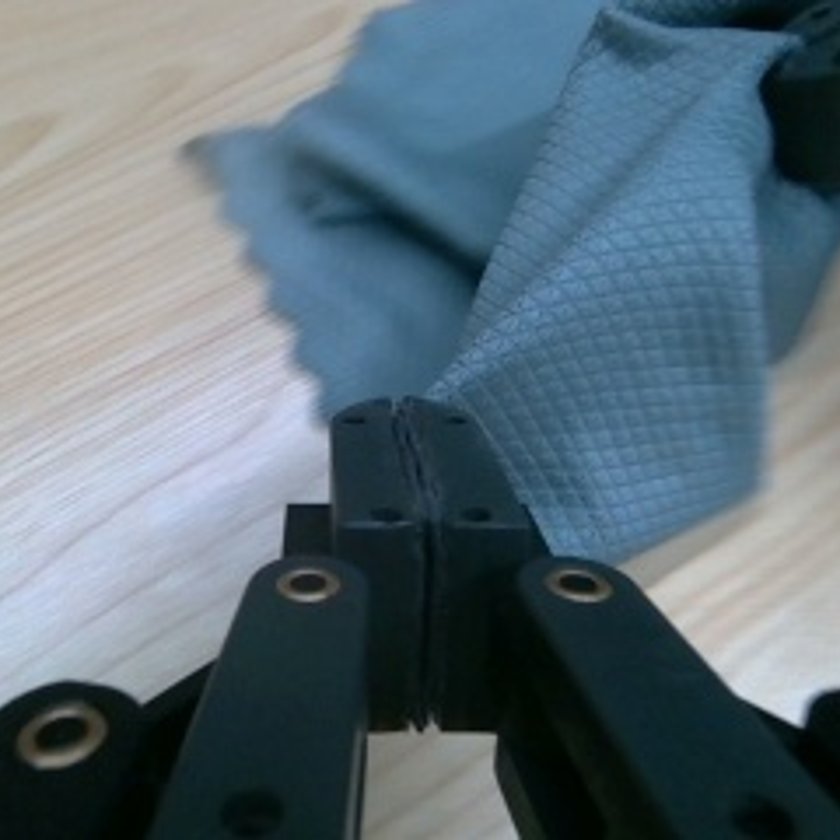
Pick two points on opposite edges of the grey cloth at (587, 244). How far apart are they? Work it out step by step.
Physical size ≈ 8.3 cm
Edges: (320, 376), (769, 155)
Apparent size = sqrt((769 - 320)^2 + (376 - 155)^2) = 500 px
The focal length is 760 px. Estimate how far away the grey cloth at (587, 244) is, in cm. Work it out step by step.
Depth = focal length * physical size / apparent size = 760 * 8.3 / 500 = 12.6 cm
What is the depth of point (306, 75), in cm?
19.4
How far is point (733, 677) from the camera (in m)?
0.128
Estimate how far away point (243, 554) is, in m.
0.131
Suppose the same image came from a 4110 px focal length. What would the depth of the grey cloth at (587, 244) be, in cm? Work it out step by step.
Depth = focal length * physical size / apparent size = 4110 * 8.3 / 500 = 68.2 cm
